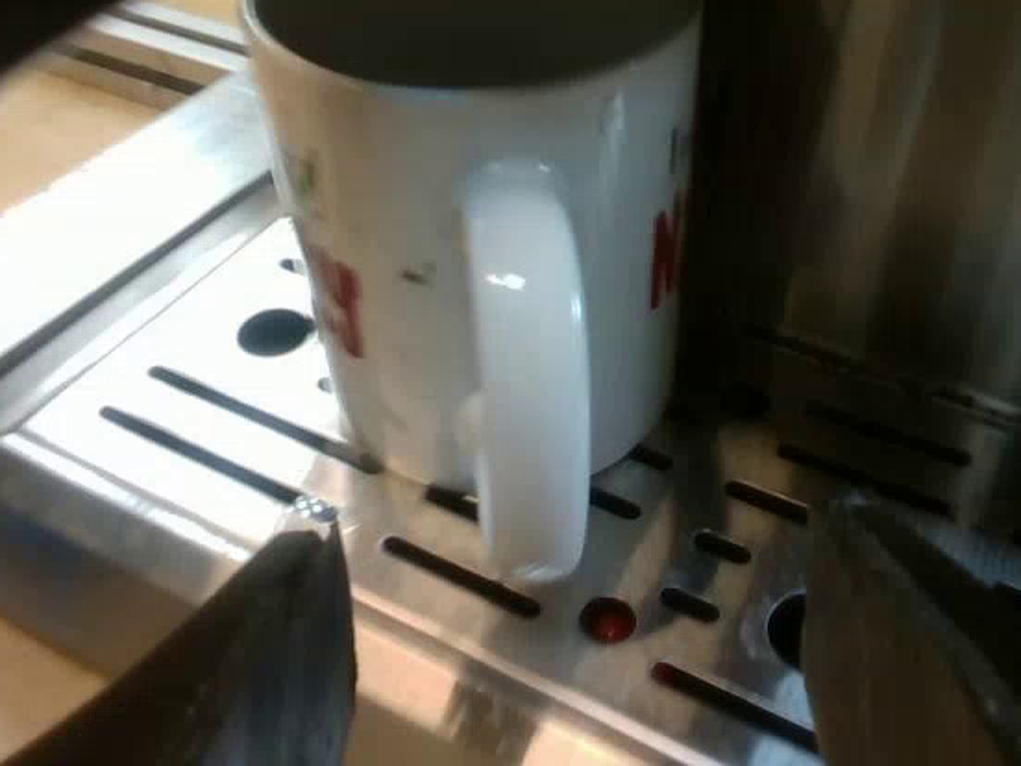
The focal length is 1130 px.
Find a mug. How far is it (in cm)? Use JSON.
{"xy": [474, 193], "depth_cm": 18.0}
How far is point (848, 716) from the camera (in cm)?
11.1
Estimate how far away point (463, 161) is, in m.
0.180
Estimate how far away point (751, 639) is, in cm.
21.4
